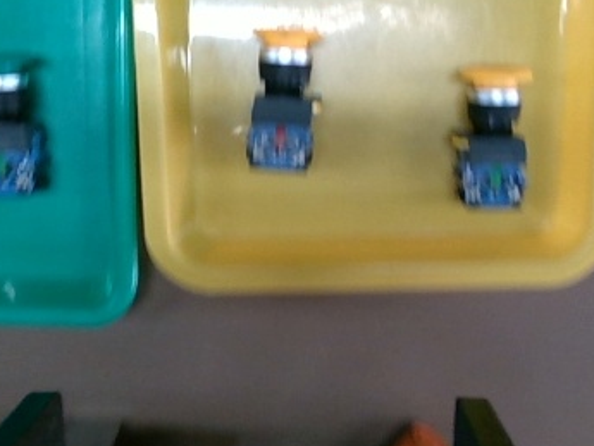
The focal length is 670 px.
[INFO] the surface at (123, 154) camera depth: 37.3 centimeters.
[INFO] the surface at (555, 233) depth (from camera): 39.4 centimeters.
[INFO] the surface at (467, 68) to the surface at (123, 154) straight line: 19.9 centimeters.
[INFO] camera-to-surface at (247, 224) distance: 40.3 centimeters.
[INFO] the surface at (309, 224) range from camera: 40.2 centimeters.
